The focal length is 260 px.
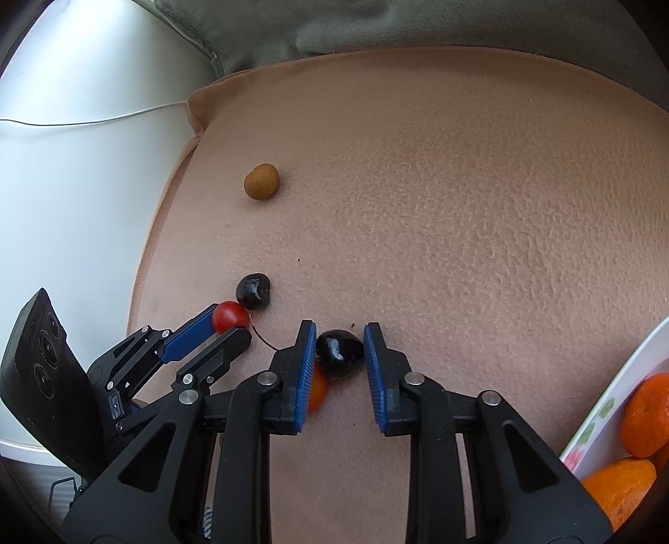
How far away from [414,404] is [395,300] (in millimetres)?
61

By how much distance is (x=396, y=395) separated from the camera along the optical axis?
7.2 centimetres

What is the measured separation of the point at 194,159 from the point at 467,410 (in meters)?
0.343

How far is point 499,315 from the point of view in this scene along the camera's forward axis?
3.95 inches

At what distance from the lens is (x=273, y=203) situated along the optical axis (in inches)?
7.08

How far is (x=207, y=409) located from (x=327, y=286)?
9.4 cm

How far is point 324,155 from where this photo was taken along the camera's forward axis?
0.552 ft

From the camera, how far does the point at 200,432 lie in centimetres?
5.7

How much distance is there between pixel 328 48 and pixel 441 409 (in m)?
0.266

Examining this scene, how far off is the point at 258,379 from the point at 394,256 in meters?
0.088

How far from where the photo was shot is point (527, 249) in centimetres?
9.9

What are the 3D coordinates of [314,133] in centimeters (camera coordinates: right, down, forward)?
(-1.7, -9.9, 17.8)

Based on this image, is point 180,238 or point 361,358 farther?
point 180,238

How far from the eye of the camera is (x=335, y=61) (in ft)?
0.596

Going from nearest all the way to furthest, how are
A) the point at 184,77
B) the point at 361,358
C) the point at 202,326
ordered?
the point at 361,358 → the point at 202,326 → the point at 184,77

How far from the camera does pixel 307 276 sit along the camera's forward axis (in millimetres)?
152

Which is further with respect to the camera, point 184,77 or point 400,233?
point 184,77

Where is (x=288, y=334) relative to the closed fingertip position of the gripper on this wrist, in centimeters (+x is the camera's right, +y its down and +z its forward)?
(-3.0, 0.6, 2.0)

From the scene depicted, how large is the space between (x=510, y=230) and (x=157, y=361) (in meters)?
0.233

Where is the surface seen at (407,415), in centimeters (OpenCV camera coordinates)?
(2.1, 4.5, 6.5)

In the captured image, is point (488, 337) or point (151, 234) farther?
point (151, 234)

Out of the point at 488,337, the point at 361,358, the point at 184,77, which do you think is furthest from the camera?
the point at 184,77

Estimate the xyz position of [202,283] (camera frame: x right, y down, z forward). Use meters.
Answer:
(-0.113, 0.017, 0.196)

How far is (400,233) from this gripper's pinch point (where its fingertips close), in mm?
62

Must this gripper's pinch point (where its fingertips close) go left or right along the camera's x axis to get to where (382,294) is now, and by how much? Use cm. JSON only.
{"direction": "right", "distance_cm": 2.2}

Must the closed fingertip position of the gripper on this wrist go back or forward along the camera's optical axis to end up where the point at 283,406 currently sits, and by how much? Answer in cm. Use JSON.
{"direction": "back", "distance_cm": 6.0}

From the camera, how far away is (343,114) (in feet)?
0.554
